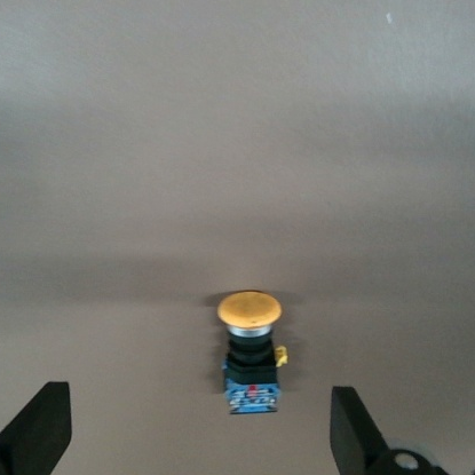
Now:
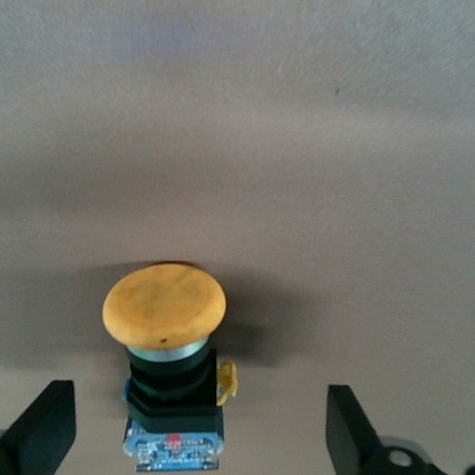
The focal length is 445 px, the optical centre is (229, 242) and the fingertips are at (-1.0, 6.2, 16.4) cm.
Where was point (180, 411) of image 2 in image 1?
[258, 369]
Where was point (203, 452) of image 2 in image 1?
[268, 398]
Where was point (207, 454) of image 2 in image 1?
[270, 400]
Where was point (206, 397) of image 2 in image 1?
[270, 362]
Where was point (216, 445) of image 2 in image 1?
[276, 393]
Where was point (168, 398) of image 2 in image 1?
[250, 362]
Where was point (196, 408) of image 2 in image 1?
[265, 367]
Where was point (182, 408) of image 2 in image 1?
[259, 367]
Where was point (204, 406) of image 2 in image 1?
[269, 366]
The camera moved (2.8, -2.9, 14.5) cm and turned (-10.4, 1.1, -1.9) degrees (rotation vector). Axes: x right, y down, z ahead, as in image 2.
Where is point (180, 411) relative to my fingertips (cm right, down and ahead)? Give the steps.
Match in image 1: (258, 369)
Lens distortion: small
Without the rotation = (258, 369) rotated by (10.4, -1.1, 1.9) degrees = (246, 286)
Shift in y = 286 − 411 = -125 px
Pixels from centre = 286 − 242 = 44 px
Depth = (focal length × move down − pixels from centre × move ahead) ÷ shift = (445 × (-2.9) − 44 × 14.5) ÷ (-125) = (-1290.5 − 638) ÷ (-125) = -1928.5 ÷ (-125) = 15.4 cm
Right of the camera = (x − centre x) × depth ÷ focal length = (180 − 229) × 15.4 ÷ 445 = -1.7 cm
Down from the camera = (y − centre y) × depth ÷ focal length = (411 − 242) × 15.4 ÷ 445 = 5.8 cm
Offset = (right, down, depth) − fingertips = (-1.7, 5.8, 15.4) − (-1.0, 6.2, 16.4) = (-0.7, -0.4, -1.0) cm
Between the fingers? yes
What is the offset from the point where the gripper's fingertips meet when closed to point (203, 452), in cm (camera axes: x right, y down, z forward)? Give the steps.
Match in image 1: (268, 398)
Lens distortion: small
Without the rotation = (268, 398) rotated by (10.4, -1.1, 1.9) degrees = (254, 313)
Shift in y = 313 − 452 = -139 px
Pixels from centre = 313 − 242 = 71 px
Depth = (focal length × move down − pixels from centre × move ahead) ÷ shift = (445 × (-2.9) − 71 × 14.5) ÷ (-139) = (-1290.5 − 1029.5) ÷ (-139) = -2320 ÷ (-139) = 16.7 cm
Right of the camera = (x − centre x) × depth ÷ focal length = (203 − 229) × 16.7 ÷ 445 = -1.0 cm
Down from the camera = (y − centre y) × depth ÷ focal length = (452 − 242) × 16.7 ÷ 445 = 7.9 cm
Offset = (right, down, depth) − fingertips = (-1.0, 7.9, 16.7) − (-1.0, 6.2, 16.4) = (0.0, 1.7, 0.3) cm
Between the fingers? maybe
